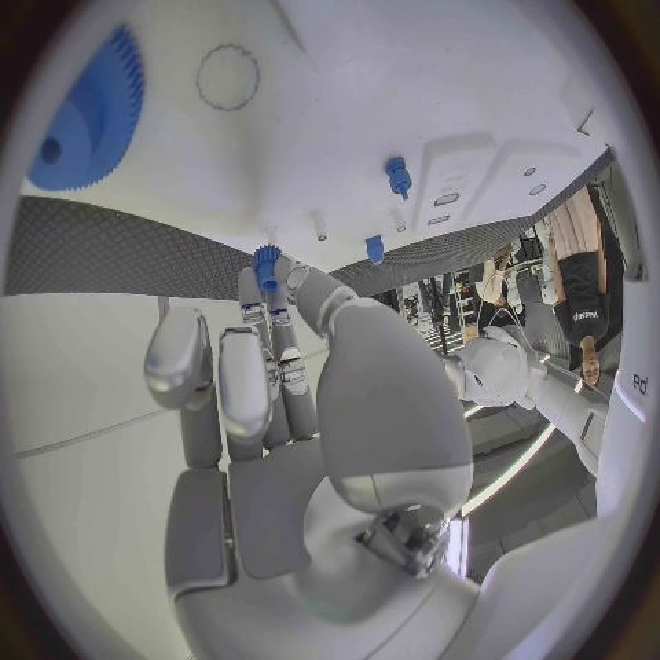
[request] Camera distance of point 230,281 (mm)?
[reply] Around 238 mm
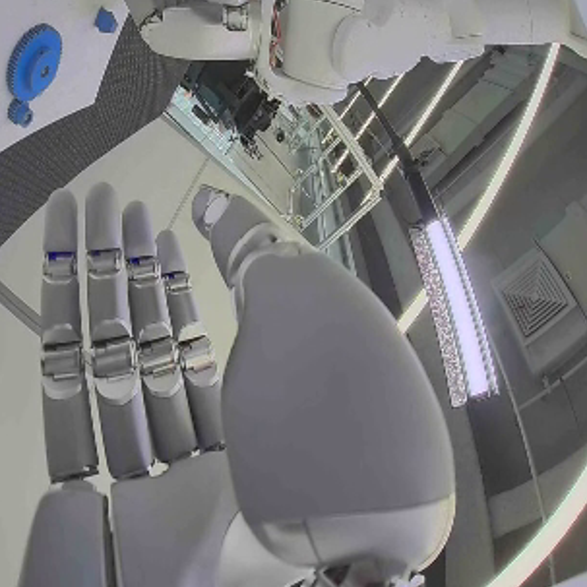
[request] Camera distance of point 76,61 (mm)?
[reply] Around 176 mm
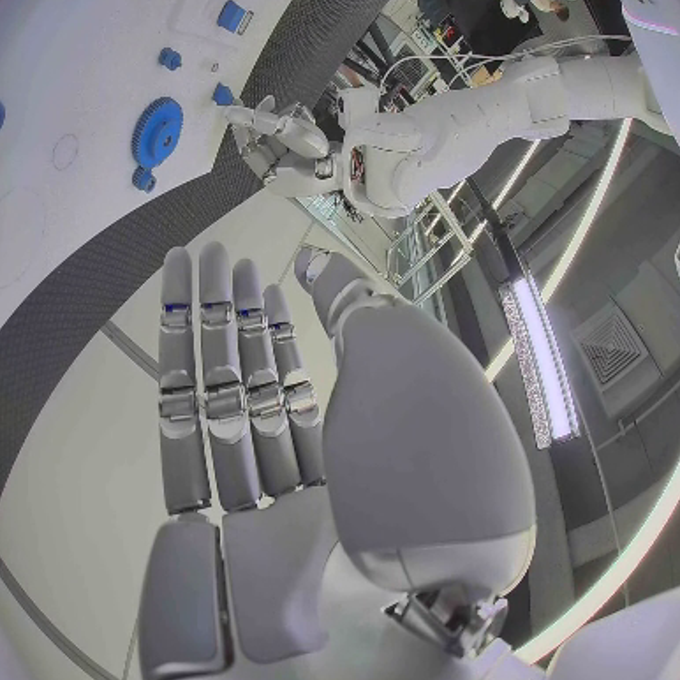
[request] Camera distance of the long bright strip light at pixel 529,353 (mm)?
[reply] Around 470 mm
